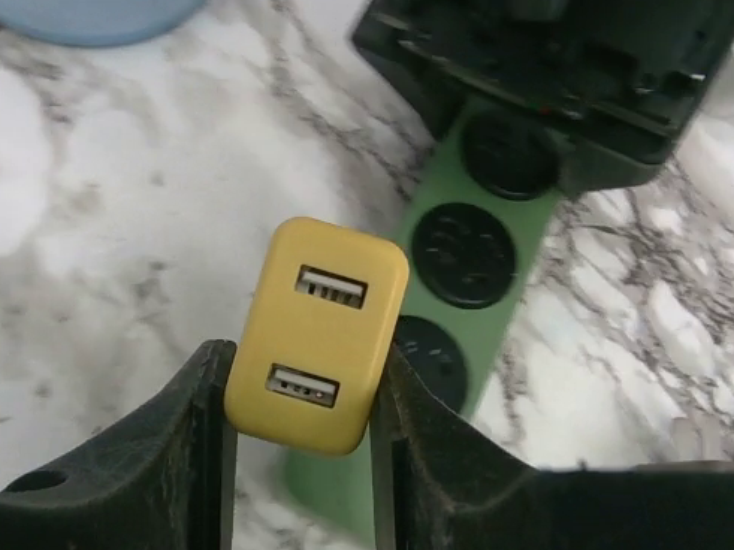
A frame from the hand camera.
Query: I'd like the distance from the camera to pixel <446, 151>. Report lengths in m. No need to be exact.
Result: 0.23 metres
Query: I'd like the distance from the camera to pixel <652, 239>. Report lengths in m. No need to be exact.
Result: 0.27 metres
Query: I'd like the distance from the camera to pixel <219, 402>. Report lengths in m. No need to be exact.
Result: 0.12 metres
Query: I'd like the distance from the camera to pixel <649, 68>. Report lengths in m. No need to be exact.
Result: 0.15 metres
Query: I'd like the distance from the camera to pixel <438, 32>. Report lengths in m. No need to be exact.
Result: 0.16 metres
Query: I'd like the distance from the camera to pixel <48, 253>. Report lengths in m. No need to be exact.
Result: 0.21 metres
